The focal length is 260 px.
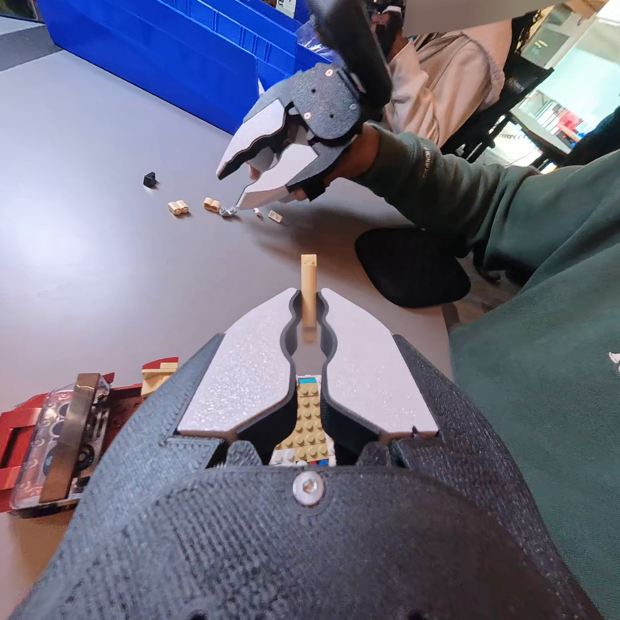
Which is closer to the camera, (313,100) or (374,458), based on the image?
(374,458)

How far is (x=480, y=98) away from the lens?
0.682 metres

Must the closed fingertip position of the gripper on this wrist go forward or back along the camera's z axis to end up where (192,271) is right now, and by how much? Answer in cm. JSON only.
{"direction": "forward", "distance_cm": 9.4}

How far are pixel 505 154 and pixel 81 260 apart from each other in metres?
5.034

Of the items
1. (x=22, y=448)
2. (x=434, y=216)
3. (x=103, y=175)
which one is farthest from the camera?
(x=434, y=216)

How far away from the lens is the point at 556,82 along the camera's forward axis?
406.8cm

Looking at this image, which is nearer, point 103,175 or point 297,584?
point 297,584

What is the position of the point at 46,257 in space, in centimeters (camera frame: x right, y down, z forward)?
(-20.1, -4.0, 19.8)

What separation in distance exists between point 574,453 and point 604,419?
31 millimetres

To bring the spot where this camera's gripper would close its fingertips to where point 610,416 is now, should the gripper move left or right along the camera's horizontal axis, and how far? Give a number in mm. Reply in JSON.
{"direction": "right", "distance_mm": 208}

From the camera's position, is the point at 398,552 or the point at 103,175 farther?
the point at 103,175

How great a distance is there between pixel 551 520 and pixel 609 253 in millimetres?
226

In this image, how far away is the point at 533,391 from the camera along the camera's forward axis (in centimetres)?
22.3

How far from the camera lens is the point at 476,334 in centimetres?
29.9

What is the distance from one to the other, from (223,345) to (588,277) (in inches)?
12.63

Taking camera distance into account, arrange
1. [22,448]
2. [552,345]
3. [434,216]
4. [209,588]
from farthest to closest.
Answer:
[434,216] > [552,345] > [22,448] > [209,588]

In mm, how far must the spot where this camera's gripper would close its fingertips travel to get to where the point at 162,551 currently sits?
115

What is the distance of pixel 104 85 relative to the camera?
33.9 cm

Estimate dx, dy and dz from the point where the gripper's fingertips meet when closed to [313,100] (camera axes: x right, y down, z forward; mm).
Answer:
(3, -184, 96)

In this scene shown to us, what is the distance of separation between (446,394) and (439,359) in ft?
0.824

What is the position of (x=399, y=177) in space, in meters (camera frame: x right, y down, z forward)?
(0.109, -0.160, 0.315)

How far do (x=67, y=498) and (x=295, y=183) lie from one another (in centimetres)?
25.7

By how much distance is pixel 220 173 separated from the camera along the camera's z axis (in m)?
0.266

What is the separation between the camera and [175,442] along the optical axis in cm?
6.1

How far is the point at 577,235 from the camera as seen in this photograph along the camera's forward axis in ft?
0.866

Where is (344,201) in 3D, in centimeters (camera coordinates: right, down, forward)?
(5.4, -17.0, 40.8)

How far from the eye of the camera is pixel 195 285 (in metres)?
0.233
